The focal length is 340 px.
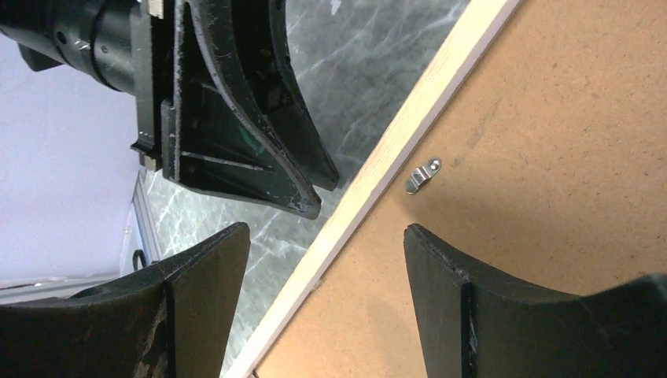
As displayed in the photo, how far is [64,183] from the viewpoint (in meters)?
0.58

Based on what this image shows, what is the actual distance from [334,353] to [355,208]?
0.09 metres

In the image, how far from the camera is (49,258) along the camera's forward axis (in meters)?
0.65

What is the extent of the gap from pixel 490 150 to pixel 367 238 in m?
0.08

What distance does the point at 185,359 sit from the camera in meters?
0.09

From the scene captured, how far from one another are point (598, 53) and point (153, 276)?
0.15 metres

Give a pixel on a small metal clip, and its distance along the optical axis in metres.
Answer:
[422,175], 0.165 metres

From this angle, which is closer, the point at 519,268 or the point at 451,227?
the point at 519,268

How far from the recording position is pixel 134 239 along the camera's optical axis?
0.64 meters

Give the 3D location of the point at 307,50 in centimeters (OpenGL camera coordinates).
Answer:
(-2.5, 10.4, -25.8)

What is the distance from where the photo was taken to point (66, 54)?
0.18m

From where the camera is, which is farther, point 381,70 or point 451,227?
point 381,70

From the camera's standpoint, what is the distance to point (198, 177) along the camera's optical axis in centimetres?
19.0

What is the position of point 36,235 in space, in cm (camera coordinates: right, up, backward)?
(-55.0, -8.6, -61.2)

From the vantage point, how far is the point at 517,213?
133 millimetres

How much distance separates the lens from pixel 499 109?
14.0cm

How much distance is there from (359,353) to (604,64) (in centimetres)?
17.5
